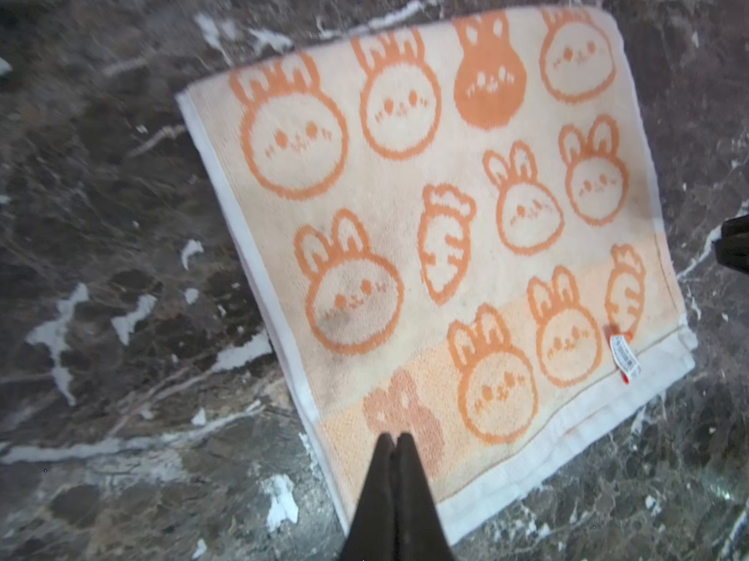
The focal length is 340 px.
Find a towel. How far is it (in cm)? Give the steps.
Pixel: (430, 163)
Opposite edges: (385, 33), (554, 470)
Span in the image = sqrt((554 - 385)^2 + (470 - 33)^2) = 469 px
Physical span ≈ 25.7 cm
Depth = focal length * physical span / span in the image = 340 * 25.7 / 469 = 18.6 cm
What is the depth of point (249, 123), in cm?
16.4
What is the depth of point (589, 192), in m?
0.226
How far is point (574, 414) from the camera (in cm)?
20.9
